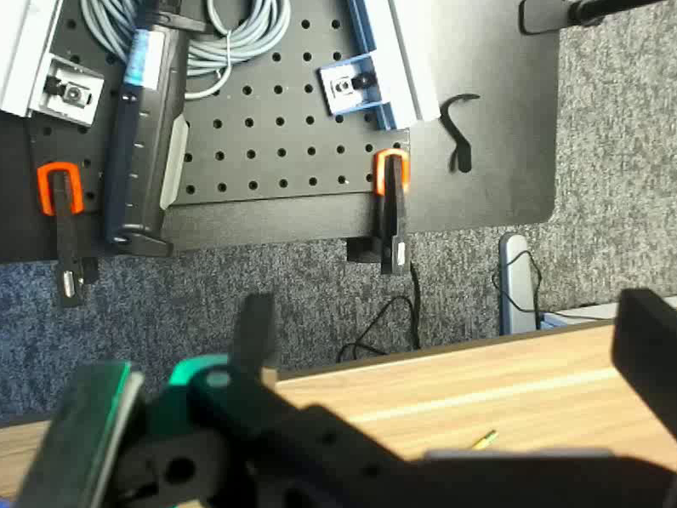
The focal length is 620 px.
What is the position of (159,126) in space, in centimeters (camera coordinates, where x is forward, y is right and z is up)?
(46.6, -13.4, 9.5)

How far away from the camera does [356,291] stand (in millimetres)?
1409

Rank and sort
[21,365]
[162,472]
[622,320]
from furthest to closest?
[21,365] > [622,320] > [162,472]

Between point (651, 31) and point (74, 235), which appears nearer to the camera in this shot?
point (74, 235)

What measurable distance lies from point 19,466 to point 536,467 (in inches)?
23.04

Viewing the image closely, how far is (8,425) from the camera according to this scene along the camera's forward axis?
1.867 ft

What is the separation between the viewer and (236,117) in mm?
516

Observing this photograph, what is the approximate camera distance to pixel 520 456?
98mm

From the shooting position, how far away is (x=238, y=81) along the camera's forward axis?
1.681 ft

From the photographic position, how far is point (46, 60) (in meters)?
0.457

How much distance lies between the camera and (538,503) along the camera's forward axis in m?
0.088

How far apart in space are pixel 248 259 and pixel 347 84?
849mm

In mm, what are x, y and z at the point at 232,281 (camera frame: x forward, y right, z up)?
(1335, -227, -58)

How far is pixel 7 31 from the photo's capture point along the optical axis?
448mm

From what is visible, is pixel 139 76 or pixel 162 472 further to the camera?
pixel 139 76

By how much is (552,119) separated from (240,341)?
541 millimetres

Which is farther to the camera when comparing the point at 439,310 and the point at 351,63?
the point at 439,310

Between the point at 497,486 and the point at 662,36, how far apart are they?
1686 millimetres

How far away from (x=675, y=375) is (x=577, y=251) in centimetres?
146.8

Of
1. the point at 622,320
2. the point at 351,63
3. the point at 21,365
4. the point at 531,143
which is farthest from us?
the point at 21,365

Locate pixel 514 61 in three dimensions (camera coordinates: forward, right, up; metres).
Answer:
(0.578, 0.163, 0.178)

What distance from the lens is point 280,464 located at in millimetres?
90

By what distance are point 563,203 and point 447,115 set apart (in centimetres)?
101.8
